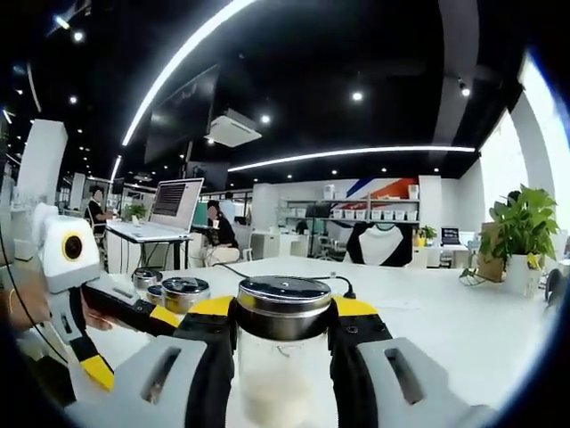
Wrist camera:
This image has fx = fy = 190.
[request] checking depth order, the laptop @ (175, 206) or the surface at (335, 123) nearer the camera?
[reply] laptop @ (175, 206)
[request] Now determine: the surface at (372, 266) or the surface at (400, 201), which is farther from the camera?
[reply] surface at (400, 201)
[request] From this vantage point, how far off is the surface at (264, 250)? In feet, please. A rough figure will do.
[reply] 12
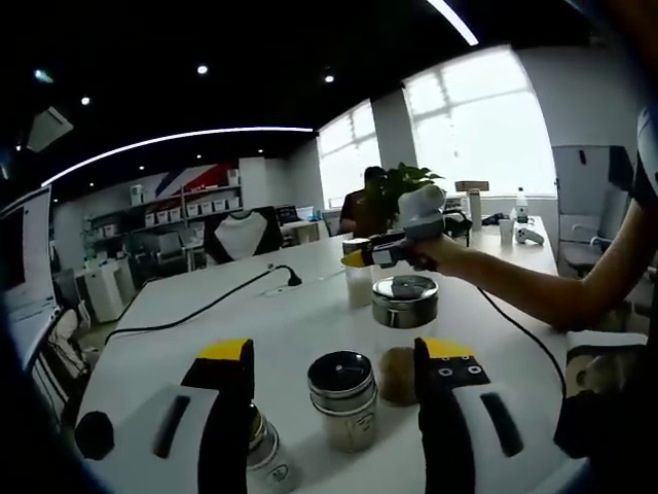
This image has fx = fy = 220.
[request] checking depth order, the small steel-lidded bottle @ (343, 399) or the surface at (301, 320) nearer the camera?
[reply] small steel-lidded bottle @ (343, 399)
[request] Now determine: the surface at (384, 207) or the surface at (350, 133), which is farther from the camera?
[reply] surface at (350, 133)
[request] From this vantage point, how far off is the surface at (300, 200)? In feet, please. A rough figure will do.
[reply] 17
